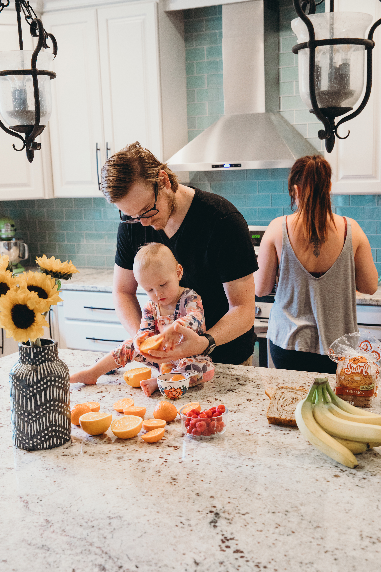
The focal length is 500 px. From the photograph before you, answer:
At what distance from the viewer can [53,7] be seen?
3361 millimetres

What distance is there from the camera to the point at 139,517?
0.95 meters

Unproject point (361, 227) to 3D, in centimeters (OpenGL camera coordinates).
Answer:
(114, 39, -336)

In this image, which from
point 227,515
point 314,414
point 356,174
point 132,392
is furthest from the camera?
point 356,174

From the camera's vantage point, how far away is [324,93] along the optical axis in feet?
3.37

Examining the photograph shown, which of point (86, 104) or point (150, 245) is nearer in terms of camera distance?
point (150, 245)

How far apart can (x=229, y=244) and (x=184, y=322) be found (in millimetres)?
339

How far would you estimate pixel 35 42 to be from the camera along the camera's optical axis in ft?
11.2

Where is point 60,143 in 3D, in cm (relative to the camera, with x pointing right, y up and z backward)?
(-92, 101, -356)

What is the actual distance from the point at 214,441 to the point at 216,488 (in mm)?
207

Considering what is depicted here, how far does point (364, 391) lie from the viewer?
1377mm

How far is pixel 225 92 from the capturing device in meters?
3.25

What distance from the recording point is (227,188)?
11.8 ft

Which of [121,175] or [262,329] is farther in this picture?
[262,329]

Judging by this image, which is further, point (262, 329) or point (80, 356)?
point (262, 329)

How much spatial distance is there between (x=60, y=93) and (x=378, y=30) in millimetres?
2064

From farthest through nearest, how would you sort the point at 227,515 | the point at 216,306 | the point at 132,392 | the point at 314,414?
the point at 216,306
the point at 132,392
the point at 314,414
the point at 227,515

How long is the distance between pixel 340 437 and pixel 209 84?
301 centimetres

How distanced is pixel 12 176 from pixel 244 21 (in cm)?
190

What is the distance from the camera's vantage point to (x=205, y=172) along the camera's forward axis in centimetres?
363

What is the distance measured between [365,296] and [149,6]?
87.6 inches

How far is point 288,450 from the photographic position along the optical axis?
1.18 meters

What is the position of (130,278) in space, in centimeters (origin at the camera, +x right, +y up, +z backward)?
(-25, 3, -206)
